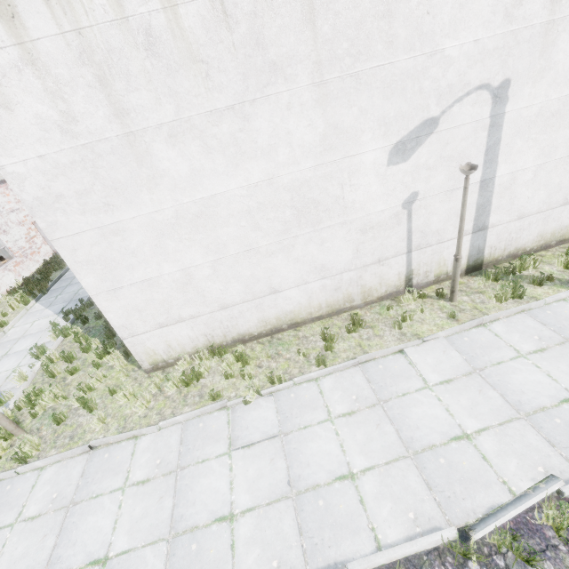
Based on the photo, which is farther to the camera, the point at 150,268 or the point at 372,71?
the point at 150,268

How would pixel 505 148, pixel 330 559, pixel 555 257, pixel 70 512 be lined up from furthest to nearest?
pixel 555 257 > pixel 505 148 > pixel 70 512 > pixel 330 559

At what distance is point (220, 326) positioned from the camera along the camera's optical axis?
7285 mm

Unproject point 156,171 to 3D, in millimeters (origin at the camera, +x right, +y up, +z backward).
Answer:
(-2378, 2098, -5266)

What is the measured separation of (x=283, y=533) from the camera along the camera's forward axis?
415cm

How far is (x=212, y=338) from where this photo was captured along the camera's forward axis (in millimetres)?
7414

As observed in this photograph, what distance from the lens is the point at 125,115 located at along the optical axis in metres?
4.77

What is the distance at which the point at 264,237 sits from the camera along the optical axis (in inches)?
249

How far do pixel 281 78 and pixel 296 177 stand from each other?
65.5 inches

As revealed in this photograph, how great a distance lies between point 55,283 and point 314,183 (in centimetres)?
1551

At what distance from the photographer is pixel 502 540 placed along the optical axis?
11.5ft

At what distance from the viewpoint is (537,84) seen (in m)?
5.83

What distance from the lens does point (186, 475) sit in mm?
5156

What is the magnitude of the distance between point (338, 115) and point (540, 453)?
6497 mm

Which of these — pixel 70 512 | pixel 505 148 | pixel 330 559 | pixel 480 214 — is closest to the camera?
pixel 330 559

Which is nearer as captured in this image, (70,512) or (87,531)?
(87,531)

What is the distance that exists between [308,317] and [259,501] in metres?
4.21

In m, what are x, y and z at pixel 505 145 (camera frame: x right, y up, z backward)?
(4.94, 3.11, -6.36)

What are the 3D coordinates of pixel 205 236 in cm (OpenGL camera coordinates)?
(-167, 103, -605)

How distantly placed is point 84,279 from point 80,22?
4331 millimetres

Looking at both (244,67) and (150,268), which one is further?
(150,268)

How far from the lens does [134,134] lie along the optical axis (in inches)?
194

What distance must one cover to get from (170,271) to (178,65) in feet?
12.3
